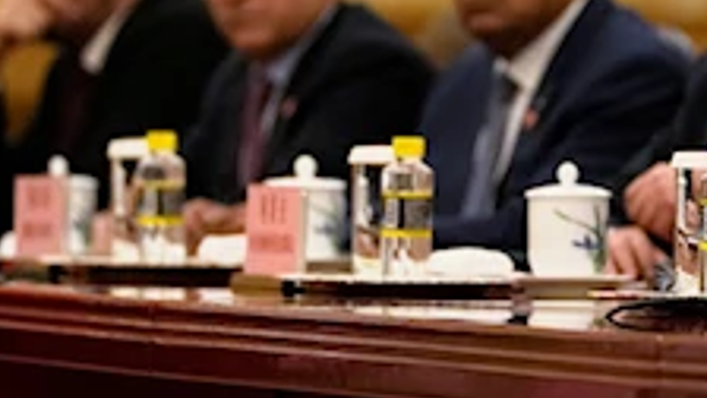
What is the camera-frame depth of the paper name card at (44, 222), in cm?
1007.3
